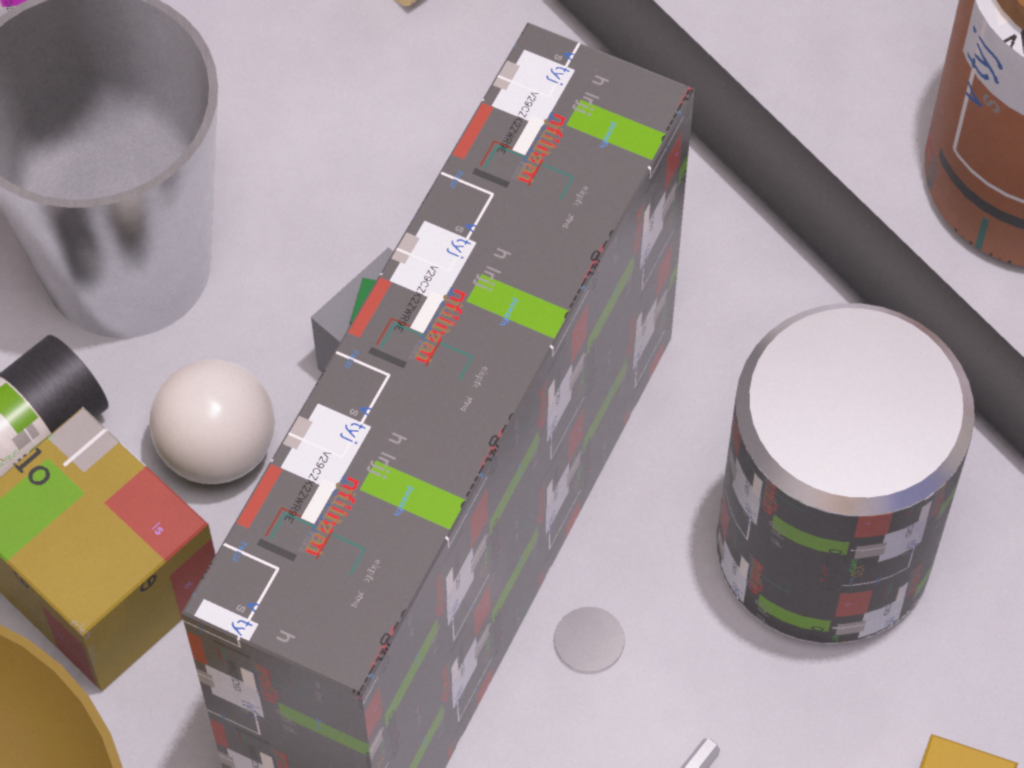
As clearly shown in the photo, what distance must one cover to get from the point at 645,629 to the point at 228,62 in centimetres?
27.6

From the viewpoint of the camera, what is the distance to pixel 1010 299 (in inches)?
40.78

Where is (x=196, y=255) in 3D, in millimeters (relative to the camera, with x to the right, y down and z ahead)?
(-110, -45, 1003)

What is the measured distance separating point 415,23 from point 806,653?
29.0cm

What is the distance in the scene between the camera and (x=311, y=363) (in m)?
1.025

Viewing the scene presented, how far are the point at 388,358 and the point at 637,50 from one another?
0.260 metres

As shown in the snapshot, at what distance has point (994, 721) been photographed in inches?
37.84

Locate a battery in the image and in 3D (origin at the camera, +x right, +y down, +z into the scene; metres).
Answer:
(43,397), at (-0.159, 0.005, 0.984)

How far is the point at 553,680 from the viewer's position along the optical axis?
3.178 ft

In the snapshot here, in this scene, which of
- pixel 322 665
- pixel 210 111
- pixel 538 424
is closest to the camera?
pixel 322 665

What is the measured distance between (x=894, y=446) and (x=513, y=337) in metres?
0.128

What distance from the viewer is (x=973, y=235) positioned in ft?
3.392

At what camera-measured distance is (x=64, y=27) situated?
976 mm

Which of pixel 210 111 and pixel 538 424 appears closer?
pixel 538 424

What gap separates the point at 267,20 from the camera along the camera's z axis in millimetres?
1094

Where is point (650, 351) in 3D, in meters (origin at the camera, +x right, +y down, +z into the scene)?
(0.048, -0.011, 0.999)

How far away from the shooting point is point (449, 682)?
902mm

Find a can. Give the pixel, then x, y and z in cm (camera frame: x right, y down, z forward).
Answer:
(841, 471), at (10.1, 2.7, 88.2)
